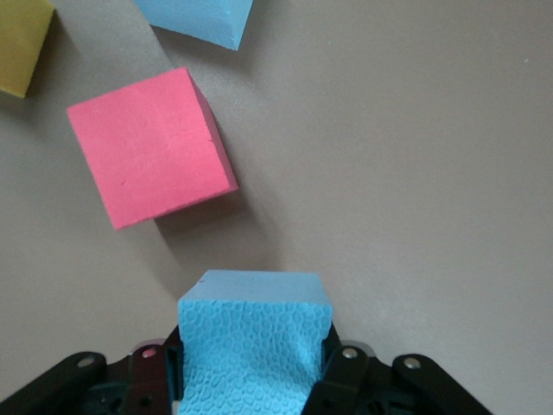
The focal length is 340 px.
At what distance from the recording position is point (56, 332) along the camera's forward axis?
220mm

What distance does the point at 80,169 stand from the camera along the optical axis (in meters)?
0.214

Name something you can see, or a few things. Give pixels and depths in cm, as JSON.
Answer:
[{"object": "blue block", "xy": [255, 333], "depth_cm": 12.1}]

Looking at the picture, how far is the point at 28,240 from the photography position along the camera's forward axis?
0.707 feet

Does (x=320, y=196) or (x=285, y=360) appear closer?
(x=285, y=360)

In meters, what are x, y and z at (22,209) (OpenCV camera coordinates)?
(-0.166, -0.001, 0.214)

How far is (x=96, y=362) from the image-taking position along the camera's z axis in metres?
0.107

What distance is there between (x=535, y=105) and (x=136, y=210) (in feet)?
0.846

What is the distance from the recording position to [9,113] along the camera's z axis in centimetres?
21.0

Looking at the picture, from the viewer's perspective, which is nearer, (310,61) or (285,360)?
(285,360)

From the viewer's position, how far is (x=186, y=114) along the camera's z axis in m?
0.155

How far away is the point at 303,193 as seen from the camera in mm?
221

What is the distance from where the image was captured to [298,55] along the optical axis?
0.215 metres

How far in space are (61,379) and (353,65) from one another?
0.218 meters

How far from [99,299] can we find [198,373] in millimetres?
133

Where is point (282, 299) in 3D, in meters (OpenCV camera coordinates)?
(0.001, 0.033, 0.125)

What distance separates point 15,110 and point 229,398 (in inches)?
8.58

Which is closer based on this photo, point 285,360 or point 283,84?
point 285,360
